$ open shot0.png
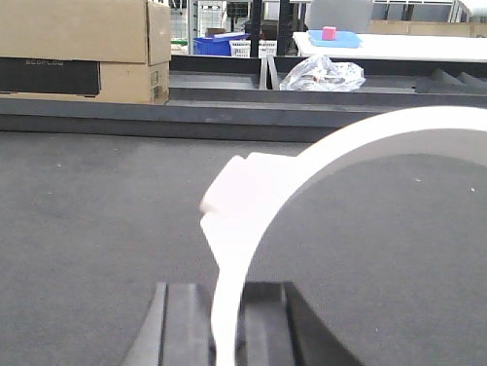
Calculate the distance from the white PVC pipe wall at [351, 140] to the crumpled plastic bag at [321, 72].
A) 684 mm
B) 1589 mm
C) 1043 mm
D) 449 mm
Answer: B
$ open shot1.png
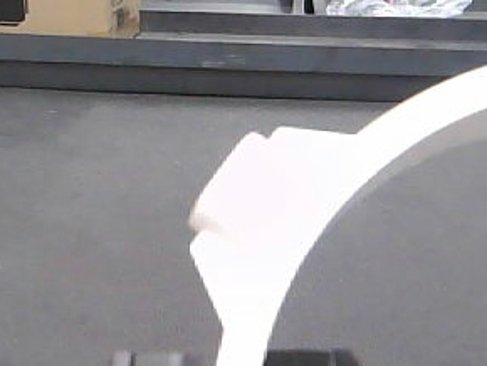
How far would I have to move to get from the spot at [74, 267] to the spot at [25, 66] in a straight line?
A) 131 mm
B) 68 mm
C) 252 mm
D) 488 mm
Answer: D
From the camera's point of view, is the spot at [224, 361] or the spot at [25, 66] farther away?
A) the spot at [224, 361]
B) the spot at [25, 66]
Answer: B
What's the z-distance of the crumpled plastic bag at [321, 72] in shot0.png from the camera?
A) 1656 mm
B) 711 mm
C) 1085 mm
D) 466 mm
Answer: A
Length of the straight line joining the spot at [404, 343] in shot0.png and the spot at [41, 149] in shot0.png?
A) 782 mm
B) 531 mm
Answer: A
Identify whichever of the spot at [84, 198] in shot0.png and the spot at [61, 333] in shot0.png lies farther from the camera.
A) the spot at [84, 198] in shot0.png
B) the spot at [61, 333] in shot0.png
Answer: A
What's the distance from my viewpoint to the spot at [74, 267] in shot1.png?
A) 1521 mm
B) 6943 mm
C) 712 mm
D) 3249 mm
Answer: C
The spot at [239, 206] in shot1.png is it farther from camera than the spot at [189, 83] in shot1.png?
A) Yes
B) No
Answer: B
